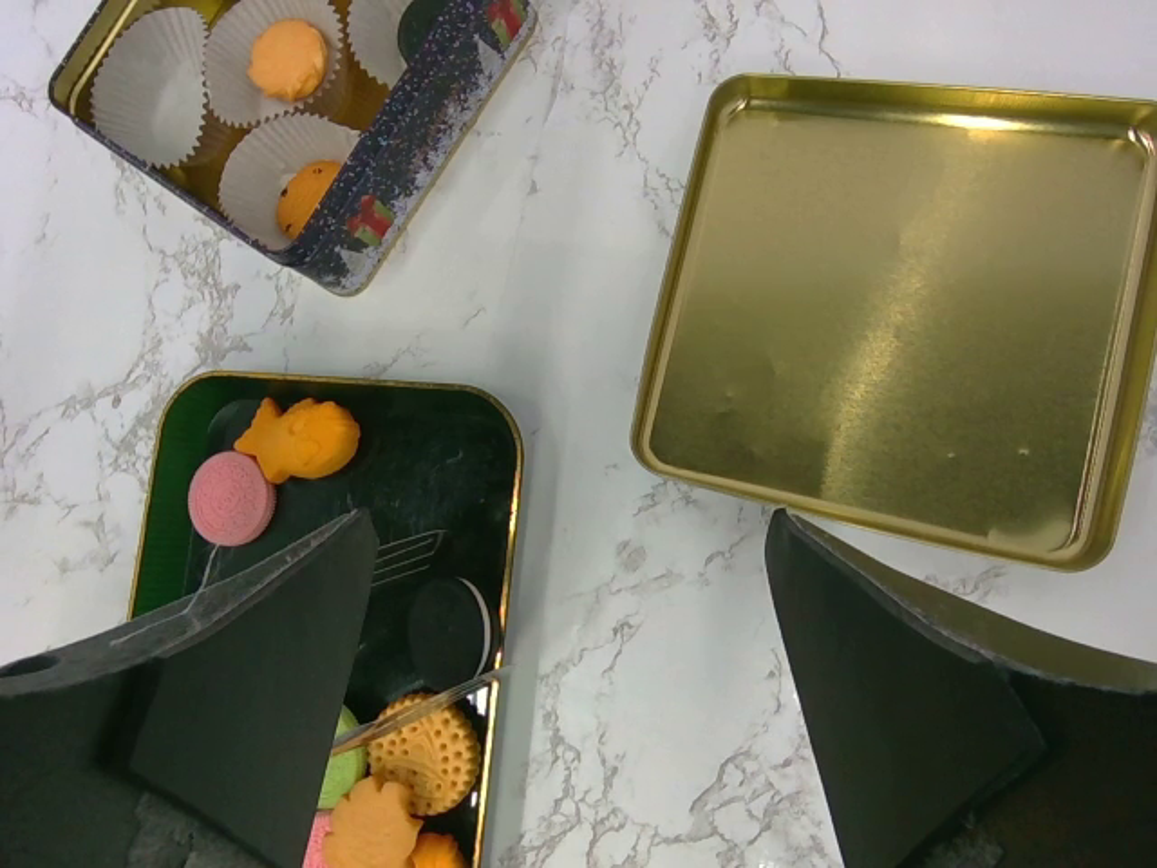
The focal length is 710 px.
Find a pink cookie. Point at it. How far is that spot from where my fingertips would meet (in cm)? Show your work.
Where the fingertips would meet: at (566, 534), depth ≈ 14.9 cm
Pink cookie: at (230, 496), depth ≈ 33.1 cm
Ahead = object depth − fingertip depth = 33.1 − 14.9 = 18.2 cm
Right of the fingertips ≈ -16.1 cm
Down from the fingertips ≈ 0.8 cm
Straight-line distance = √(ahead² + right² + down²) = √(18.2² + (-16.1)² + 0.8²) = 24.3 cm
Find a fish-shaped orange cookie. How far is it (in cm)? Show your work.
Pixel: (308, 442)
Edge pixels: (295, 477), (298, 403)
Size in the image = √((298 − 295)² + (477 − 403)²) = 74 px
Physical size ≈ 3.4 cm
Distance = focal length × physical size ÷ size in the image = 710 × 3.4 ÷ 74 = 32.6 cm
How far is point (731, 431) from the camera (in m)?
0.286
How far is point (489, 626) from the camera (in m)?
0.275
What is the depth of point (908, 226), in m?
0.281
